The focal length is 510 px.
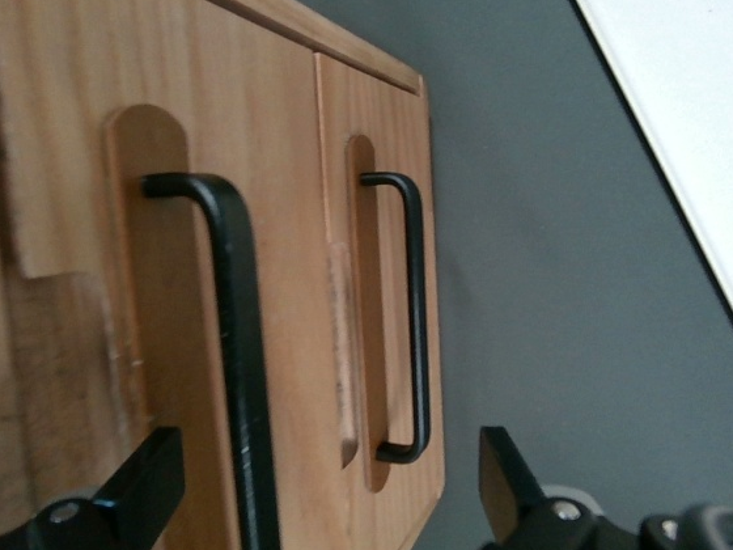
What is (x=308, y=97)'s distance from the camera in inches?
9.17

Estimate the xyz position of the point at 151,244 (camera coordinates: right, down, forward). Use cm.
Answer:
(-6.4, -0.9, 14.8)

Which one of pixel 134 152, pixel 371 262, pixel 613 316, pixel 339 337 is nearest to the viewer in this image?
pixel 134 152

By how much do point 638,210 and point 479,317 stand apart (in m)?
0.138

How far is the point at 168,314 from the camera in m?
0.154

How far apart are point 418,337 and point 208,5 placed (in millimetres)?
190

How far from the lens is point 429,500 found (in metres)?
0.402

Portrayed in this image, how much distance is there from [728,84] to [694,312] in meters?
0.146

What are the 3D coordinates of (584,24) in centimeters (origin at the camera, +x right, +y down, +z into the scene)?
(14.8, -17.0, 33.9)

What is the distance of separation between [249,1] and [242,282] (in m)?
0.121

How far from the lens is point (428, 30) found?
0.385m

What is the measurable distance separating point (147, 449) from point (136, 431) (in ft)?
0.075

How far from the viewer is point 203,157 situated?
0.169m

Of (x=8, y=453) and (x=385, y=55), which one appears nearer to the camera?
(x=8, y=453)

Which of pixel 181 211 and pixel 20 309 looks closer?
pixel 20 309

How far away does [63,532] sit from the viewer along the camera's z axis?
3.66 inches

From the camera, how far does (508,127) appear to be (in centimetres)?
37.3

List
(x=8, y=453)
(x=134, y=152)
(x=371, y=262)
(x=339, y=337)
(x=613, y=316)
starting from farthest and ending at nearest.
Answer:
(x=613, y=316), (x=371, y=262), (x=339, y=337), (x=134, y=152), (x=8, y=453)

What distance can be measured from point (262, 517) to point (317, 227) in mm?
135

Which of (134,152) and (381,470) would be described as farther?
(381,470)

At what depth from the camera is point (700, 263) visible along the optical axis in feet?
1.097

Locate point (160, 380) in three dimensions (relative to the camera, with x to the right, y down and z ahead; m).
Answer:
(-0.063, 0.032, 0.153)

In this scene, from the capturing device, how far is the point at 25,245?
11.7cm
